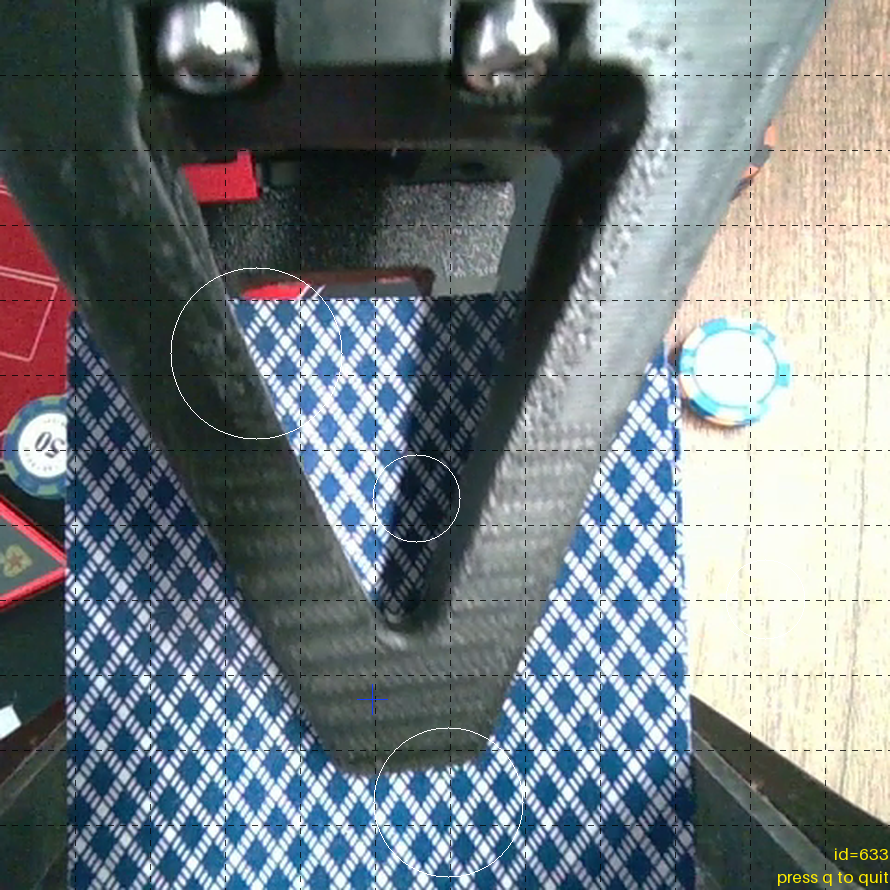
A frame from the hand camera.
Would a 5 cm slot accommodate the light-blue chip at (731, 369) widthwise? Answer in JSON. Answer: {"answer": true}
